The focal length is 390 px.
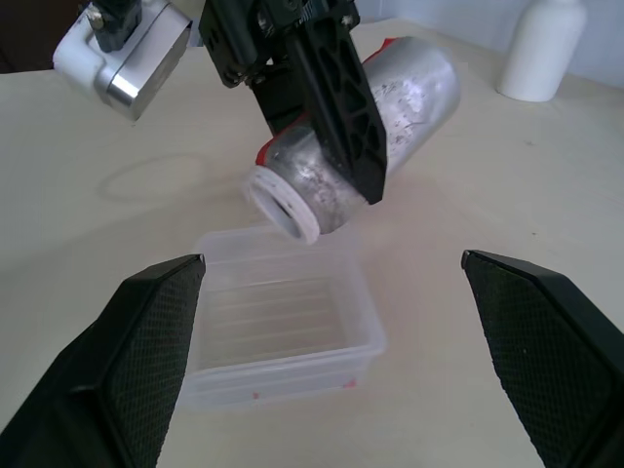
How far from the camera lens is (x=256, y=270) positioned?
260mm

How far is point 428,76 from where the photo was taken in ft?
0.63

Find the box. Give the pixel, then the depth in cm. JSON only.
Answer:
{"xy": [282, 331], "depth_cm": 23.0}

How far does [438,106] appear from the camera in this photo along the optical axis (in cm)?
19.7

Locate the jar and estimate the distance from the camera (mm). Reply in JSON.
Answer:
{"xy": [415, 90], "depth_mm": 188}

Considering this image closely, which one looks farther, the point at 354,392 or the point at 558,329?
the point at 354,392

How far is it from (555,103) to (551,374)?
552 mm

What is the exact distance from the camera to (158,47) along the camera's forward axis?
0.13 metres

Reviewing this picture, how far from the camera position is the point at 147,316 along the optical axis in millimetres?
67

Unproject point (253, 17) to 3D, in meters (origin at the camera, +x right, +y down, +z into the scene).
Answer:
(-0.020, -0.082, 0.147)

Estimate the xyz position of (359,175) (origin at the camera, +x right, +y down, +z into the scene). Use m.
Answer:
(0.023, -0.024, 0.162)

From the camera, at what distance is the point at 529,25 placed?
479mm

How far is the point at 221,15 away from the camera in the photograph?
14.5cm

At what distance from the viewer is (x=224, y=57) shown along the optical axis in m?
0.16

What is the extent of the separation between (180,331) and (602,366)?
77 mm

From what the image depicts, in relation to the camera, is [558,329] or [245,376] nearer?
[558,329]

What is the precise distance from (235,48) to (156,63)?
0.04 metres

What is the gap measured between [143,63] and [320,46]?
6.1 centimetres

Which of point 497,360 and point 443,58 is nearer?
point 497,360
